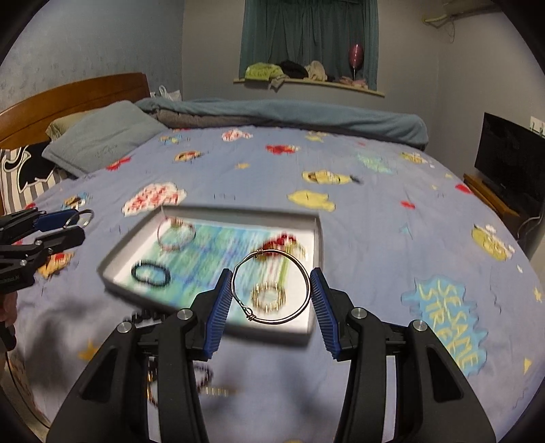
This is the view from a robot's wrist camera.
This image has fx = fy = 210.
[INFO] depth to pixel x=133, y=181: 0.527 meters
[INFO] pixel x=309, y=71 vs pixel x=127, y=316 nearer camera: pixel x=127, y=316
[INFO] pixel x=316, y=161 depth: 0.625 meters
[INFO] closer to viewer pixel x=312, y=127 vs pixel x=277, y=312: pixel x=277, y=312
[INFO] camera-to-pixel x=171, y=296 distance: 0.233 meters
